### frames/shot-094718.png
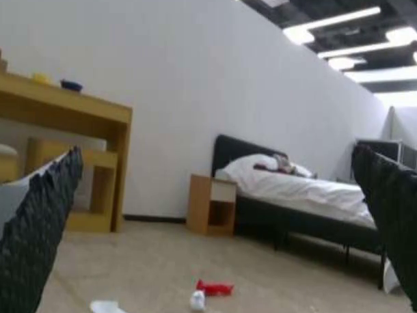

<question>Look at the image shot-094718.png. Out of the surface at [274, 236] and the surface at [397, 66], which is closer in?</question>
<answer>the surface at [274, 236]</answer>
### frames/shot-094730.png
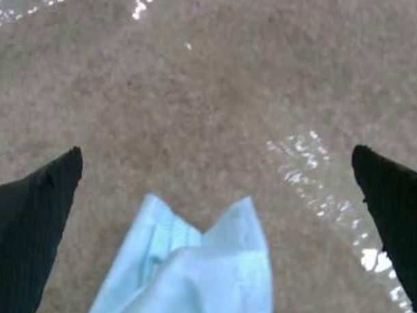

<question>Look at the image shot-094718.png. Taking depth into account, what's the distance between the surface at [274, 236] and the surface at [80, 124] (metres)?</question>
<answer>2.06 m</answer>
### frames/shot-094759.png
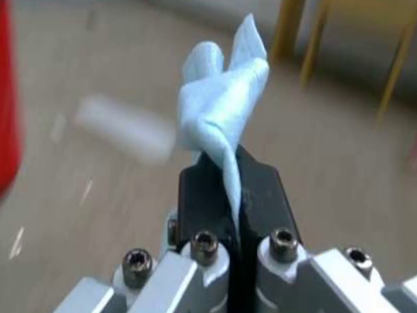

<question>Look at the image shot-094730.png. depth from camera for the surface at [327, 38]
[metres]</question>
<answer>0.30 m</answer>
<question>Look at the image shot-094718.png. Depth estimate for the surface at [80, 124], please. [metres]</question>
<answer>2.68 m</answer>
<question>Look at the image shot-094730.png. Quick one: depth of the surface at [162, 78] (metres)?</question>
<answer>0.25 m</answer>
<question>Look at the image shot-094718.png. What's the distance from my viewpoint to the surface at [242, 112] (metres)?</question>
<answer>4.12 m</answer>
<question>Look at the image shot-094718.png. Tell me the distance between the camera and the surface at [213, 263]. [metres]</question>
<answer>2.27 m</answer>
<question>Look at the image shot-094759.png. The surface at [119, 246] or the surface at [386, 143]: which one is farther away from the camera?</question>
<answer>the surface at [386, 143]</answer>
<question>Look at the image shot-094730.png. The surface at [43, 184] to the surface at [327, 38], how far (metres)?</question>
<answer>0.27 m</answer>
